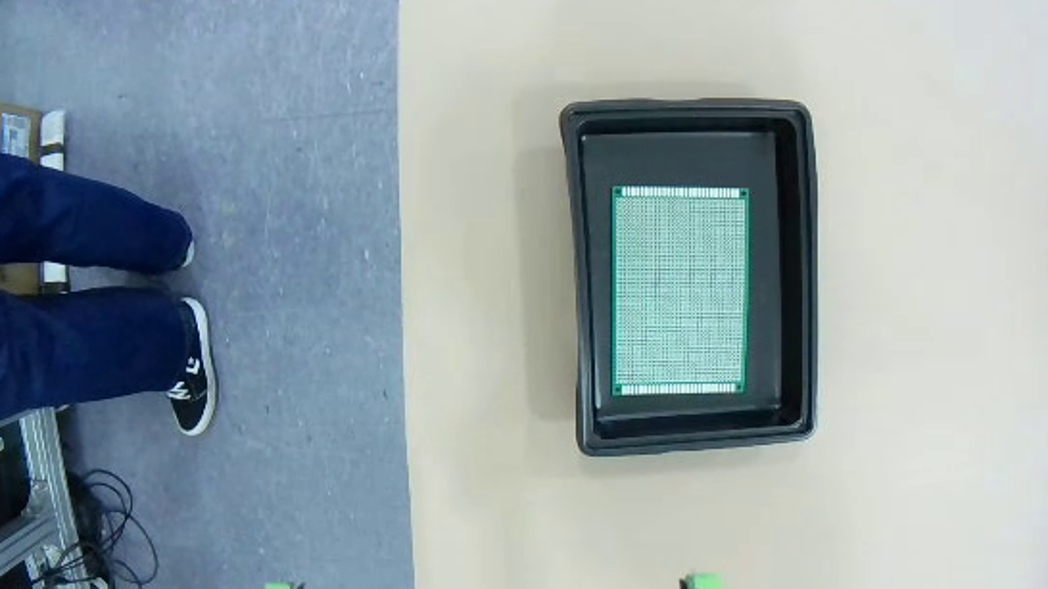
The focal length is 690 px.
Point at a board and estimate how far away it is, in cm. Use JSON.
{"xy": [680, 286], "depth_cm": 38.3}
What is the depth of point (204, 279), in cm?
129.2
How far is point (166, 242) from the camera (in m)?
1.163
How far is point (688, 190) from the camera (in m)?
0.370
